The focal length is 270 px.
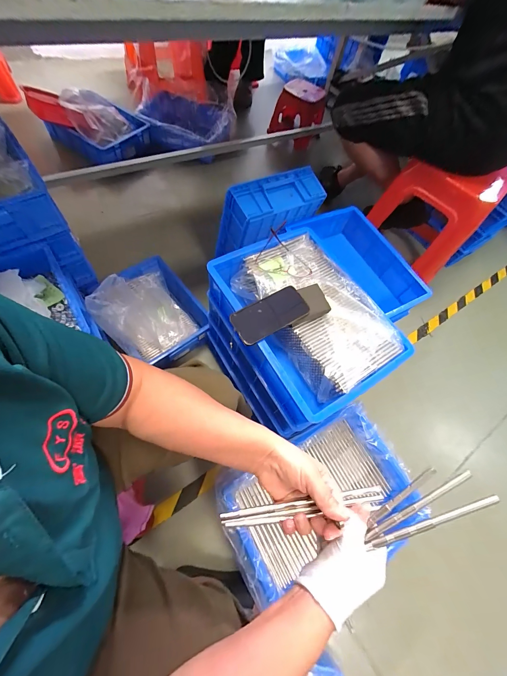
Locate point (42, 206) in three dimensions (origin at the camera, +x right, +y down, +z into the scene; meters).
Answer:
(-0.490, -0.307, 0.620)

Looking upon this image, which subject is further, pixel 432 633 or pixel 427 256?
pixel 427 256

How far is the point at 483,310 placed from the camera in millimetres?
1210

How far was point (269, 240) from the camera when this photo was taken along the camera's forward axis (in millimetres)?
650

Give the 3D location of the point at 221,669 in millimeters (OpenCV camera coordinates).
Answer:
(-31, 322, 259)

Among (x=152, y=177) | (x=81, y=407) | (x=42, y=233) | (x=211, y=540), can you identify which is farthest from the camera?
(x=152, y=177)

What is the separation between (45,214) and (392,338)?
0.84 meters

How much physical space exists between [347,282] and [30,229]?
748mm

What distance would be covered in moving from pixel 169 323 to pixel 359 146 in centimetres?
89.4

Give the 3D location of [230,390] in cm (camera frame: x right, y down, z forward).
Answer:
(-4.0, 9.1, 46.2)

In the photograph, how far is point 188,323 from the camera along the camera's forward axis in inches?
34.04

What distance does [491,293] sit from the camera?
49.72 inches

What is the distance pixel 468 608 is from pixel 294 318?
35.73 inches

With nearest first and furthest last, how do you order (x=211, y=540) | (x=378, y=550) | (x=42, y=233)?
(x=378, y=550)
(x=42, y=233)
(x=211, y=540)

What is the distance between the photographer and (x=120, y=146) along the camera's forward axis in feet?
3.79

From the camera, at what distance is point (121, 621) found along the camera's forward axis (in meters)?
0.32

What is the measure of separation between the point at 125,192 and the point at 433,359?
4.737 feet

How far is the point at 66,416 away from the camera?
0.23m

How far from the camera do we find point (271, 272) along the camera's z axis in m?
0.62

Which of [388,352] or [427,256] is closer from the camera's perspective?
[388,352]

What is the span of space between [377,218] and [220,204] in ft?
2.03

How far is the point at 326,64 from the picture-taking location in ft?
5.82

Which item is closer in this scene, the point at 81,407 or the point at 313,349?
the point at 81,407
